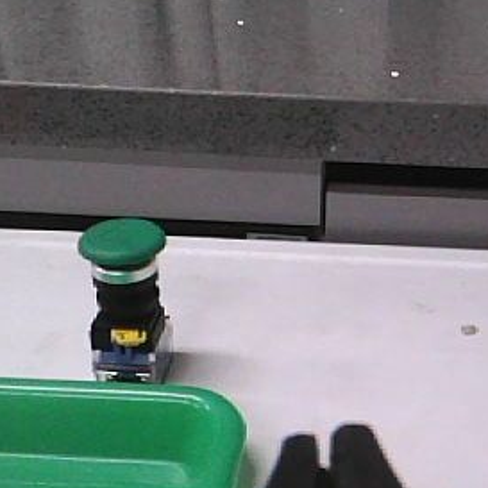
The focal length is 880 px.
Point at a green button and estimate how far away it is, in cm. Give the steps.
Pixel: (117, 242)
Edges: (79, 243), (165, 243)
Size in pixels = 165 - 79 = 86 px
Real size ≈ 3.7 cm
Distance = focal length × real size / size in pixels = 880 × 3.7 / 86 = 37.9 cm
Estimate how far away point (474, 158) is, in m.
0.512
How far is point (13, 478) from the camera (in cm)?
36.4
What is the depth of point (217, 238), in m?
0.557
